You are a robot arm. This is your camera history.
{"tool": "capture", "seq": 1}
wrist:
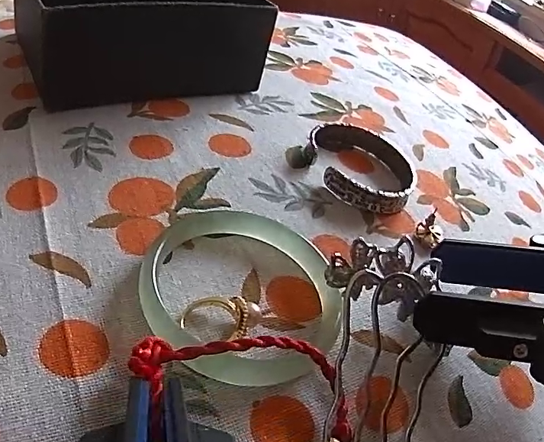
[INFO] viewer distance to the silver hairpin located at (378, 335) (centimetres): 17
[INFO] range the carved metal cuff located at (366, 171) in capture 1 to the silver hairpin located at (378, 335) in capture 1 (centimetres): 11
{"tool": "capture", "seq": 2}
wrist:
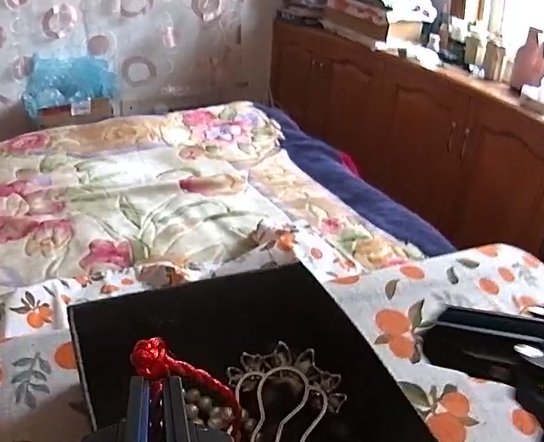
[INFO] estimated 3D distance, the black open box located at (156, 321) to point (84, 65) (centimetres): 184
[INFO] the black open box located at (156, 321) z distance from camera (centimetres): 22
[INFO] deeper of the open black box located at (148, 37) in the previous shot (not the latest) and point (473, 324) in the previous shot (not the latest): open black box located at (148, 37) in the previous shot (not the latest)
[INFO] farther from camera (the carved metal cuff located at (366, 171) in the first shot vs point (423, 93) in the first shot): point (423, 93) in the first shot
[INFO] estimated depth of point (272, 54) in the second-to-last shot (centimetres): 34
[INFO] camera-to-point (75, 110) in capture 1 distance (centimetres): 22
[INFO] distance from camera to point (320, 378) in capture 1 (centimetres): 15
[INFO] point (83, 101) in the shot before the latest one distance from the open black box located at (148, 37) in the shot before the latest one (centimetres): 5
